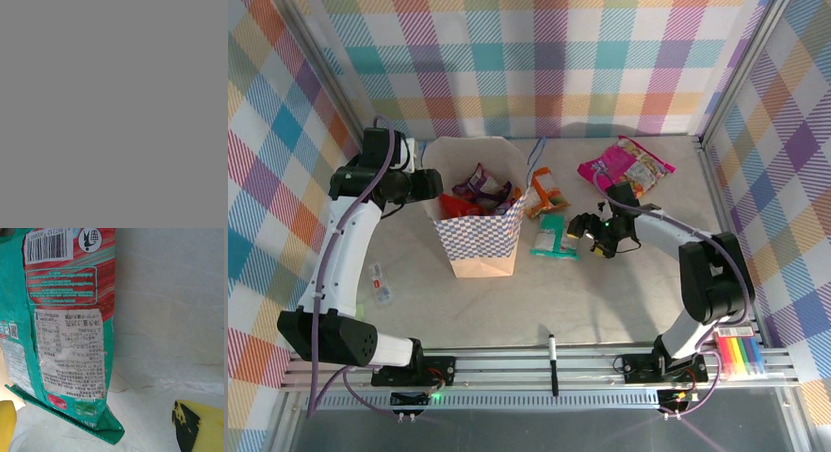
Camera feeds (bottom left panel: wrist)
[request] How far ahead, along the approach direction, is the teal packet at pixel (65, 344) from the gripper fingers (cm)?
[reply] Approximately 3.0 cm
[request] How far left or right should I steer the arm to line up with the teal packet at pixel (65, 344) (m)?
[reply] 0.017 m to the left
